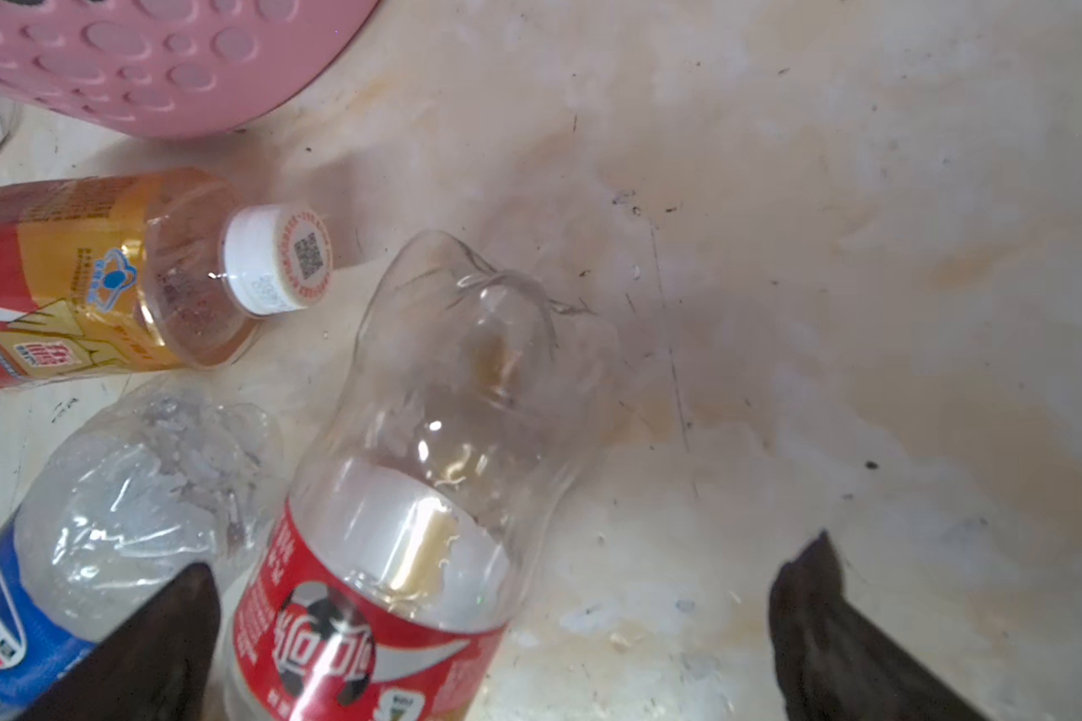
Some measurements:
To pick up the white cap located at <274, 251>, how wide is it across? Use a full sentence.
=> The real width of the white cap located at <274, 251> is roughly 32 millimetres.
